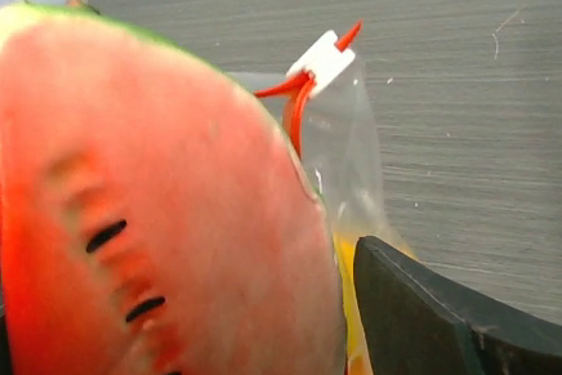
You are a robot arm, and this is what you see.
How long is a straight line from the fingertips to the watermelon slice at (x=172, y=290)? Reply in plain English.
Answer:
Around 2.3 inches, I'd say.
